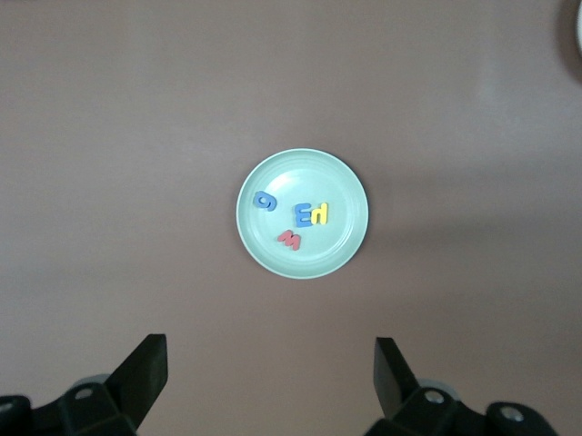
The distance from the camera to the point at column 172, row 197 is 566 millimeters.
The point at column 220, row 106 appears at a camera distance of 540 millimeters.
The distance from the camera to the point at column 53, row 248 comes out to 591 millimeters.
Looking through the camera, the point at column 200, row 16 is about 521 millimeters away.
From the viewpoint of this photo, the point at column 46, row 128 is 560 millimeters away.
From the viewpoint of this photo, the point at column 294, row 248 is 560 millimeters away.
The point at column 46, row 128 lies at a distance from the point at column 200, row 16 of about 303 millimeters.
